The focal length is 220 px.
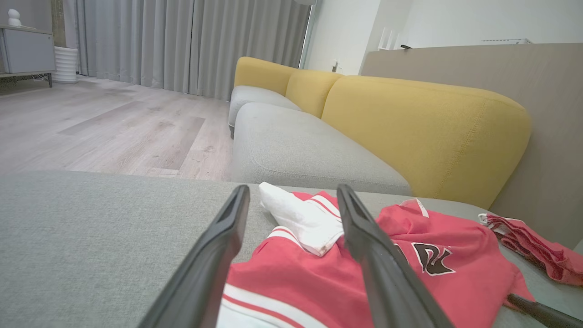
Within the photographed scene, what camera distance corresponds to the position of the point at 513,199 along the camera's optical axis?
2.449 feet

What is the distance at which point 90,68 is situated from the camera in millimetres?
2757

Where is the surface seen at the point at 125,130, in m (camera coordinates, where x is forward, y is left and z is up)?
(1.444, 1.099, 0.292)

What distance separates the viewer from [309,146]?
74.0cm

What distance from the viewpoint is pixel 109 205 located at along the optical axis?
0.270 meters

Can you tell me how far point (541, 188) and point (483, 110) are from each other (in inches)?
13.32

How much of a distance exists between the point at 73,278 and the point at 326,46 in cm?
278.2

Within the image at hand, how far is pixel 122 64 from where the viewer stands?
283.6 cm

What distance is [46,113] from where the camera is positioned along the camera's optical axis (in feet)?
4.569

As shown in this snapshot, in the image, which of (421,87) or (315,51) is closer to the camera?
(421,87)

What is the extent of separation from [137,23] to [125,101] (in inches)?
55.35

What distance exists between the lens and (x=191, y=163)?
1228 mm

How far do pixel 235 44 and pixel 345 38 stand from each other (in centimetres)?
174.5

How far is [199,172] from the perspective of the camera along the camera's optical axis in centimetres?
115.1

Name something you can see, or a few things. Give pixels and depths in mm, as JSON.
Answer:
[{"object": "mustard-yellow padded backrest", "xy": [423, 132], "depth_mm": 775}]

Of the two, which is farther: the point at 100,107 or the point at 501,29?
the point at 100,107

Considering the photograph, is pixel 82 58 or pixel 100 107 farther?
pixel 82 58

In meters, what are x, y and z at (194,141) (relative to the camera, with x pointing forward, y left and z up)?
(1.529, 0.673, 0.228)
